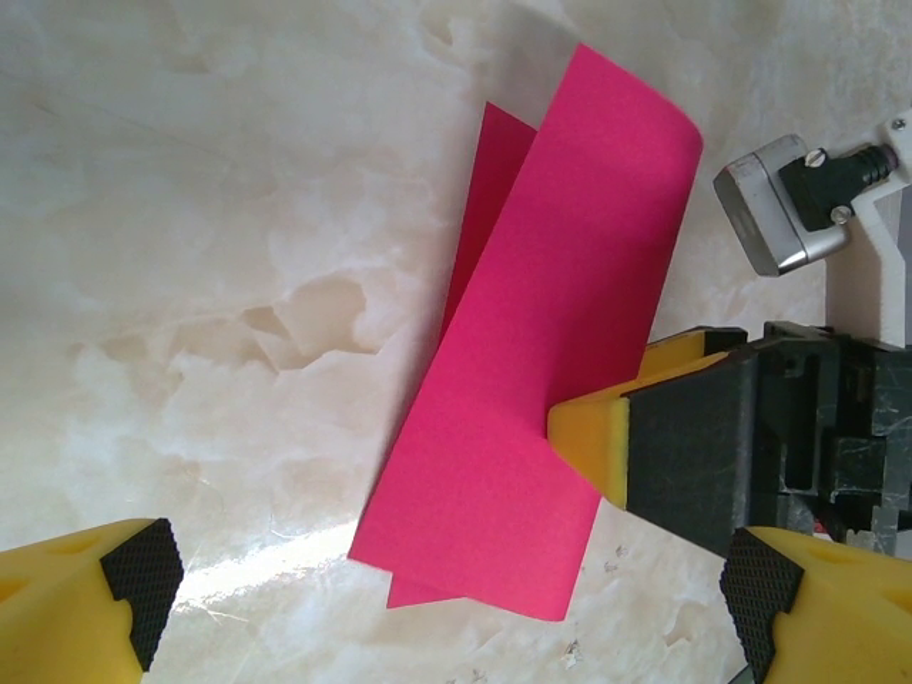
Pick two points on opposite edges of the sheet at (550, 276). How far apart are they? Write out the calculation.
Actual size: about 21.0 cm
Opposite edges: (453, 598), (615, 65)
Size in the image = sqrt((615 - 453)^2 + (598 - 65)^2) = 557 px
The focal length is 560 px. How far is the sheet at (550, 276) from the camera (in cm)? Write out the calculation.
Depth = focal length * actual size / size in the image = 560 * 21.0 / 557 = 21.1 cm
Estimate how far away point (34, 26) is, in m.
0.13
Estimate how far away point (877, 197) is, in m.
0.16
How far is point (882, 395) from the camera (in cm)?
14.5
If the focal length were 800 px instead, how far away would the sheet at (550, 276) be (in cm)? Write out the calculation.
Depth = focal length * actual size / size in the image = 800 * 21.0 / 557 = 30.2 cm
